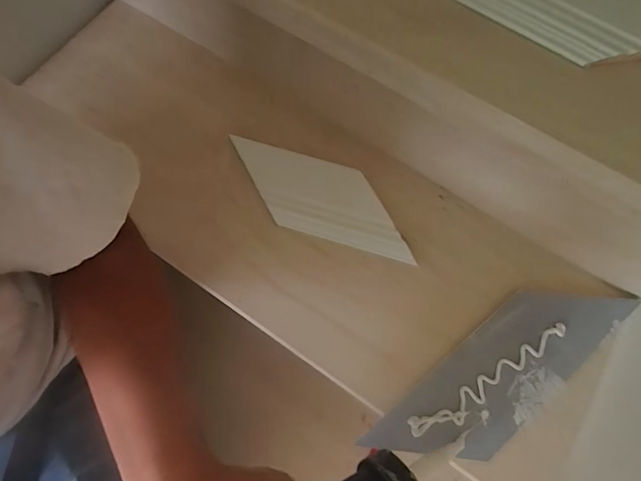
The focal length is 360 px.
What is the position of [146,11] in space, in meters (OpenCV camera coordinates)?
(-0.256, -0.338, 0.510)

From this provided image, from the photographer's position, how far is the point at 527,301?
0.42 m

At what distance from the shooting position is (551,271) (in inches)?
17.12

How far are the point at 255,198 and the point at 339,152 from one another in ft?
0.48

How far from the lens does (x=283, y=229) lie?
44.5 cm

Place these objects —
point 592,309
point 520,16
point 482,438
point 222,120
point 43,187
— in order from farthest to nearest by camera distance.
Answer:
point 222,120
point 592,309
point 482,438
point 520,16
point 43,187

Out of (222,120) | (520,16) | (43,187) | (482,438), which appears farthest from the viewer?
(222,120)

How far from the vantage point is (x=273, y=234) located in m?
0.44

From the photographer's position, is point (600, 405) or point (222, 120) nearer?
point (600, 405)

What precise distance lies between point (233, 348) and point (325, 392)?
0.16m

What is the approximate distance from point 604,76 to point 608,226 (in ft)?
0.45

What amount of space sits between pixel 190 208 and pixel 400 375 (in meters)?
0.33

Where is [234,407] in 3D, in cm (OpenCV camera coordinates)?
(-13.2, 25.4, 54.6)

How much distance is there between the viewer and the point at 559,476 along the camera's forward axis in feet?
1.27

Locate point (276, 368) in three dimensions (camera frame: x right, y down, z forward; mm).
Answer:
(-69, 196, 552)

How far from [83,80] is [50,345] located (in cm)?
36.8

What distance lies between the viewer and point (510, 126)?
12.14 inches

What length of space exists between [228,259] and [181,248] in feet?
0.21

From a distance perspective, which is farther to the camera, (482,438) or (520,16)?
(482,438)

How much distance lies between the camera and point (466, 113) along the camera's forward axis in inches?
12.90

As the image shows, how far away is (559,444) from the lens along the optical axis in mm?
393

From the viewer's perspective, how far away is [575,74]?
0.32 meters
